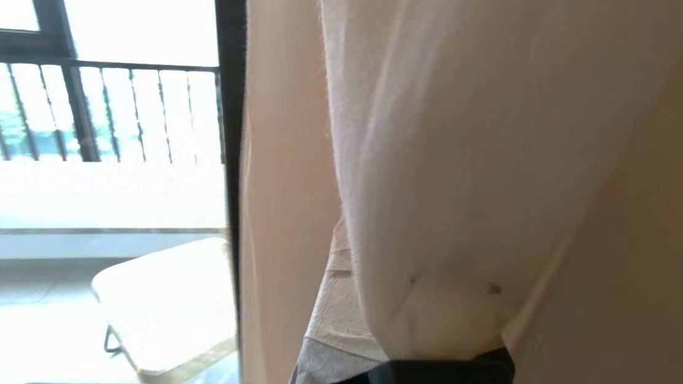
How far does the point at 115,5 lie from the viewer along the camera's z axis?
1.61 m

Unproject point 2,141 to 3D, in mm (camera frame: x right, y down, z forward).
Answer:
(-1496, -226, 1789)

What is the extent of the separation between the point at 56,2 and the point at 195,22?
20.93 inches

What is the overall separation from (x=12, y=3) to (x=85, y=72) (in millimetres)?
339

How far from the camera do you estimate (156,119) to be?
179.0 centimetres

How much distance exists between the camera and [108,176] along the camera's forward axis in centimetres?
187.0

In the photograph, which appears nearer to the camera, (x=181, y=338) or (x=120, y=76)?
(x=181, y=338)

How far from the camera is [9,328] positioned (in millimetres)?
1684

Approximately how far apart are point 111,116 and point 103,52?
0.886 ft

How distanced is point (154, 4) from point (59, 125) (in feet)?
2.27

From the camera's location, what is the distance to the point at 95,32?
5.413 ft

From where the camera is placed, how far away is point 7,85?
66.69 inches

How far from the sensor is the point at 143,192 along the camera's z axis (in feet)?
6.28

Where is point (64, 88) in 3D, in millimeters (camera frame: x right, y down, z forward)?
(-1183, -443, 1717)

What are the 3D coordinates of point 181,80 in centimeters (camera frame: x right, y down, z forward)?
(-69.8, -48.5, 174.0)

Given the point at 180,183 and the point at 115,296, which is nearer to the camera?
the point at 115,296

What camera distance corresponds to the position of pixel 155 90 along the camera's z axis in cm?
174.8

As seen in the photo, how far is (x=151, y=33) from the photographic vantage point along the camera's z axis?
1.67m

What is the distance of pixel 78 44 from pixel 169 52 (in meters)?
0.37

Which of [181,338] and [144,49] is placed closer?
[181,338]

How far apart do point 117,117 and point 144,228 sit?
1.822ft
